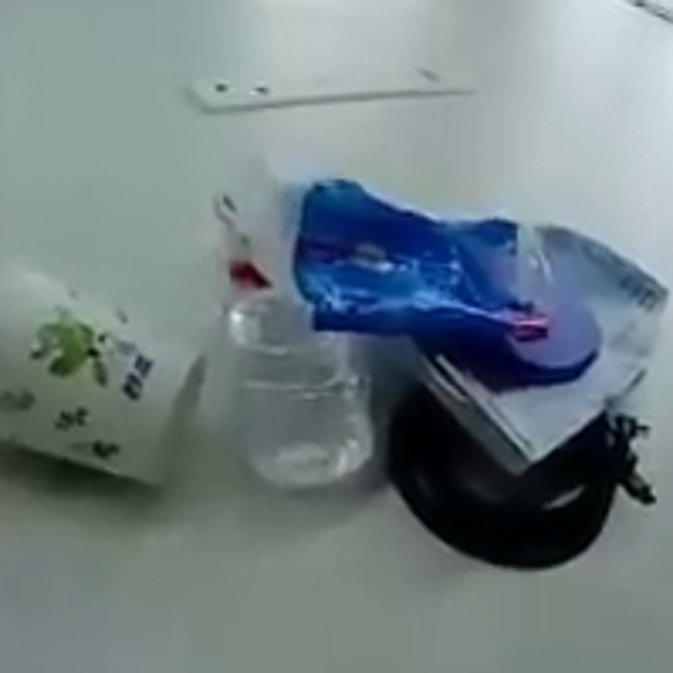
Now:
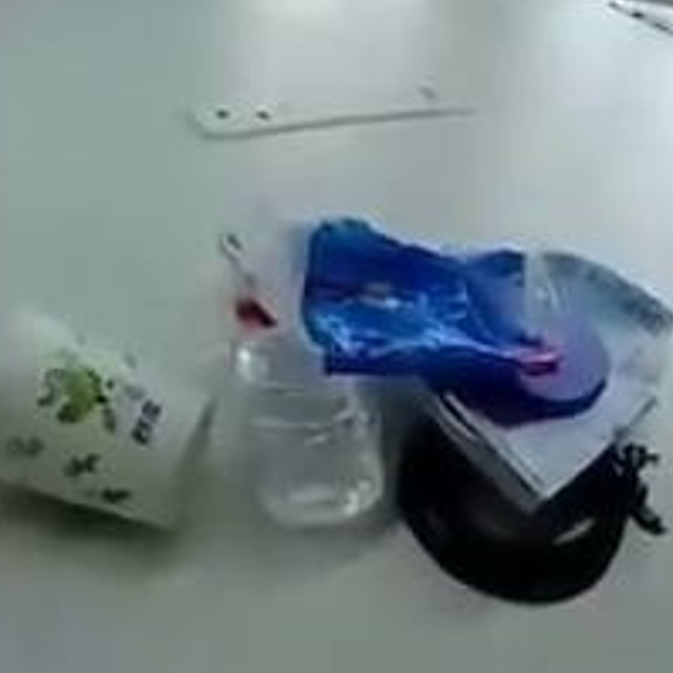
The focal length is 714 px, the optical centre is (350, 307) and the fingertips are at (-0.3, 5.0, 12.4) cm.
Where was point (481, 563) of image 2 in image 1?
[470, 526]
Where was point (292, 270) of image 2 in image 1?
[285, 230]
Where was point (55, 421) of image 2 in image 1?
[47, 374]
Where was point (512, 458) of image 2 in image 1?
[502, 421]
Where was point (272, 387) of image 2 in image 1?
[263, 350]
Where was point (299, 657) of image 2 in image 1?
[286, 616]
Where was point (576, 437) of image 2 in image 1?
[567, 404]
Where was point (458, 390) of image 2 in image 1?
[448, 353]
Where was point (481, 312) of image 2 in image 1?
[473, 278]
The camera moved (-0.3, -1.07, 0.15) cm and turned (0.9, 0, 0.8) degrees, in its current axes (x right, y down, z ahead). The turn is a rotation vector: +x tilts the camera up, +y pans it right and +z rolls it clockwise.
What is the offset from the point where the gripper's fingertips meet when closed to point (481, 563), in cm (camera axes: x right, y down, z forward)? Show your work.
Match in image 1: (470, 526)
Lens distortion: too large to triangulate
Depth by eye ≈ 27.2 cm
Right of the camera ≈ 5.3 cm
Down from the camera ≈ 10.3 cm
From the fingertips = (right, down, depth) - fingertips = (5.3, 10.3, 27.2) - (-0.3, 5.0, 12.4) = (5.6, 5.3, 14.8) cm
Would closing now pinch that exact spot? no
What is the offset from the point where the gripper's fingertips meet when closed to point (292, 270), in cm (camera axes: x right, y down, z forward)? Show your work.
Match in image 1: (285, 230)
Lens distortion: small
Corrected for the turn = (285, 230) rotated by (-0.9, 0, -0.8) degrees = (284, 242)
Disparity in y = 242 - 270 = -28 px
Pixels from centre = 242 - 307 = -65 px
Depth = (focal length × move down - pixels from centre × move ahead) / disparity = (714 × (-1.07) - (-65) × 0.15) / (-28) = (-763.98 - (-9.75)) / (-28) = -754.23 / (-28) = 26.9 cm
Right of the camera = (x - centre x) × depth / focal length = (292 - 350) × 26.9 / 714 = -2.2 cm
Down from the camera = (y - centre y) × depth / focal length = (270 - 307) × 26.9 / 714 = -1.4 cm
From the fingertips = (right, down, depth) - fingertips = (-2.2, -1.4, 26.9) - (-0.3, 5.0, 12.4) = (-1.9, -6.4, 14.5) cm
Would closing now pinch that exact spot? no
